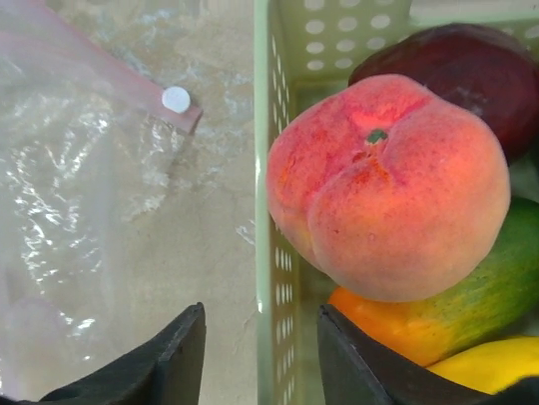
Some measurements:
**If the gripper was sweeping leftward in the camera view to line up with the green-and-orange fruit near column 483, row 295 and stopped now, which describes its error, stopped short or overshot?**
Overshot.

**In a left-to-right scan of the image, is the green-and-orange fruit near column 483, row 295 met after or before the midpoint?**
After.

